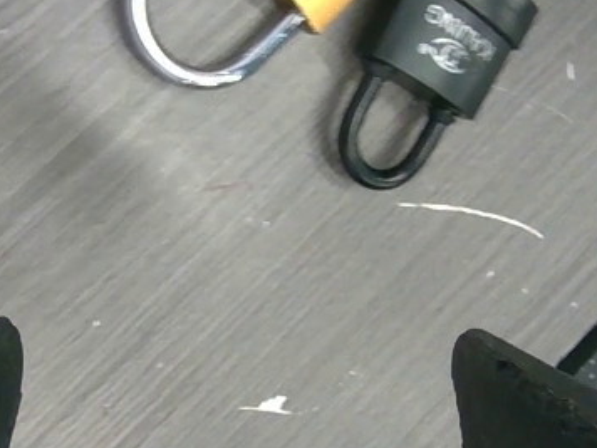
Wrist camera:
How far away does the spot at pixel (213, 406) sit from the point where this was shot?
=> 11.1 inches.
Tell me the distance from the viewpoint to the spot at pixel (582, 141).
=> 13.2 inches.
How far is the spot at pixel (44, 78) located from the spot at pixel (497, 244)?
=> 8.0 inches.
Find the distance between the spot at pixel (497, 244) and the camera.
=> 12.9 inches.
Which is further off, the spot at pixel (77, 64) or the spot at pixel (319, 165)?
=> The spot at pixel (319, 165).
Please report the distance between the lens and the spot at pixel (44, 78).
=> 9.1 inches.
